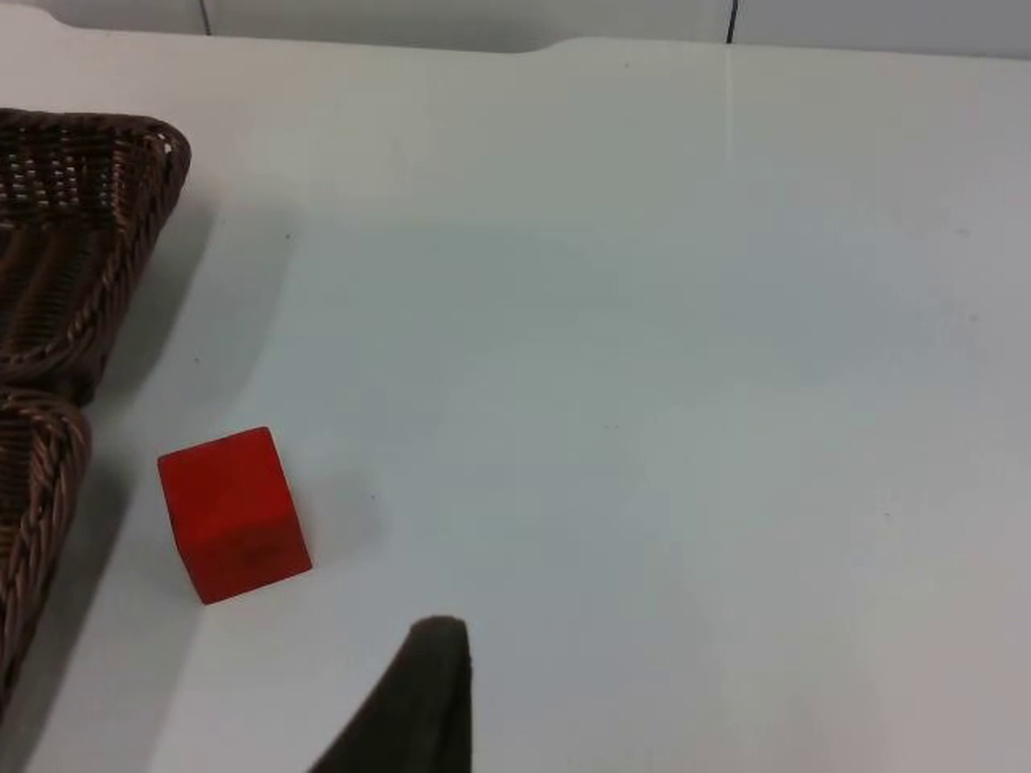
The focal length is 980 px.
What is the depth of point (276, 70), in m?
0.701
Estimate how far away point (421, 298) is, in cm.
54.9
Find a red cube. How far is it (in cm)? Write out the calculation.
Pixel: (234, 511)
Edges: (209, 441), (255, 589)
Apparent size = sqrt((255 - 209)^2 + (589 - 441)^2) = 155 px
Physical size: about 6.7 cm
Distance = focal length * physical size / apparent size = 980 * 6.7 / 155 = 42.4 cm
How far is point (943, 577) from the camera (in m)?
0.433
